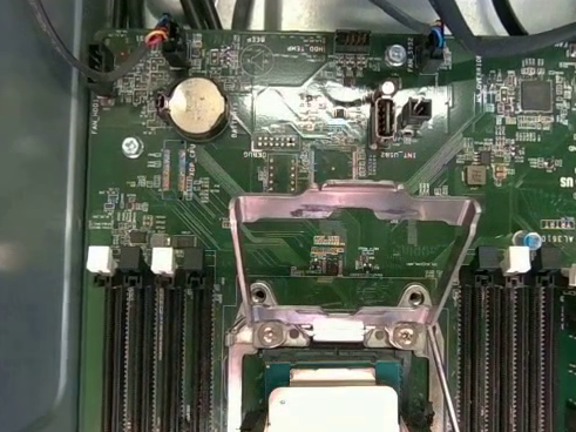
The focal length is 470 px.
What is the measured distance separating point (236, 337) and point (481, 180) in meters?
0.104

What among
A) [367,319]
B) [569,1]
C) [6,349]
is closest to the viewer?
[6,349]

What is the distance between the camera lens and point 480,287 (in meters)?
0.159

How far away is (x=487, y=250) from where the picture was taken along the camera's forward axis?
147 mm

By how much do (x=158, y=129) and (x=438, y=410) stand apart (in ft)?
0.462

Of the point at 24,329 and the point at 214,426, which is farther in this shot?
the point at 214,426

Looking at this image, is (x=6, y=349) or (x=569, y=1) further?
(x=569, y=1)

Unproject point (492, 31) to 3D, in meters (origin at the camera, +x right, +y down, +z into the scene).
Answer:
(0.081, -0.073, 0.183)

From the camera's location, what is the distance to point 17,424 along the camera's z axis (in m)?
0.134

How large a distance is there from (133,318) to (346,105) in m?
0.107

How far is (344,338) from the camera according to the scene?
0.155m

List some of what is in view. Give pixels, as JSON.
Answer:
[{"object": "raised cover plate", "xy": [356, 197]}]

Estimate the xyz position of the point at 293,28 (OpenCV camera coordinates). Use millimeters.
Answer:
(3, -74, 187)

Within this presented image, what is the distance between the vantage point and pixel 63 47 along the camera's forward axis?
5.68 inches

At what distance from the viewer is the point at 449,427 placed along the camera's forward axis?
15.7cm

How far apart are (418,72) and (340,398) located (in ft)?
0.388

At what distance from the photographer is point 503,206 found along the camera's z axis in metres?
0.165

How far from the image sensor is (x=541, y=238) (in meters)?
0.164
